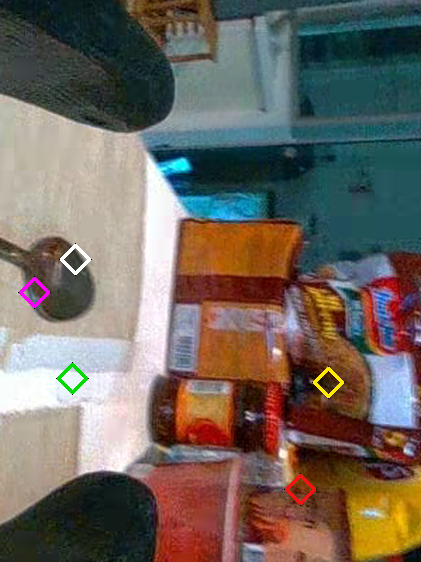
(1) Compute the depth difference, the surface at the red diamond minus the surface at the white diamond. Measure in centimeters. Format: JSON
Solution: {"result_cm": 18}
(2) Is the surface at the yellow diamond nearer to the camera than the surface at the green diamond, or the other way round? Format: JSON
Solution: {"result": "surface at the green diamond"}
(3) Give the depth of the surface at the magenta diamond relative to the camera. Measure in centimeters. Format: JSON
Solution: {"result_cm": 27}
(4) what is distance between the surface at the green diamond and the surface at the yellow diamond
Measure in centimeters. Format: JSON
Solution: {"result_cm": 26}
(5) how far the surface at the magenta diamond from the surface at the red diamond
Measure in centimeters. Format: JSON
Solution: {"result_cm": 31}
